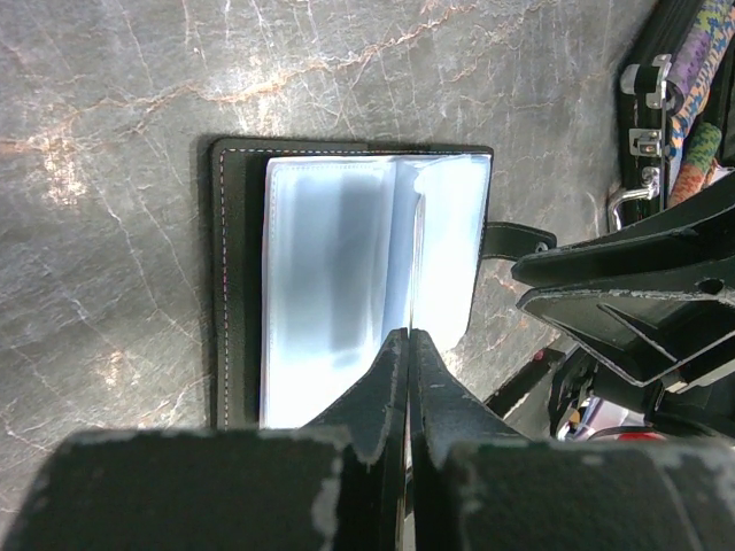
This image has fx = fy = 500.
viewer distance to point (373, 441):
2.8 in
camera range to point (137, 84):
4.9 in
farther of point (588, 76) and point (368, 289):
point (588, 76)
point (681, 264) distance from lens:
9.0 in
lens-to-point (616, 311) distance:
8.8 in
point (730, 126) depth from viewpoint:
22.0 in
